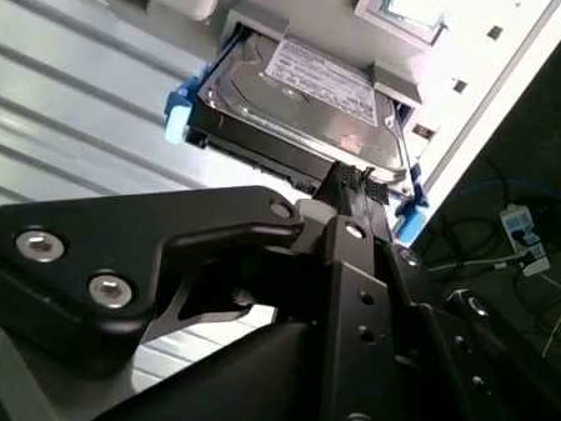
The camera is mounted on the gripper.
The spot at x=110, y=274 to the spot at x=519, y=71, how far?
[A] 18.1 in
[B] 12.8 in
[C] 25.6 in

B

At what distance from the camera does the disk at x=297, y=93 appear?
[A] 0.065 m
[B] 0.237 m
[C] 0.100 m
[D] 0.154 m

B

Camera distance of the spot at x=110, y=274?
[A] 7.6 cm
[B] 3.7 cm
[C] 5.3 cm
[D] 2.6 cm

A

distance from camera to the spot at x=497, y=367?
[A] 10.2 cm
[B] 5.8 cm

A

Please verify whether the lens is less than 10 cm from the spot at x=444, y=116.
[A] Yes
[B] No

B

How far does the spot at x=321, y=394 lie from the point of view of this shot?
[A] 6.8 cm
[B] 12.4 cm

A

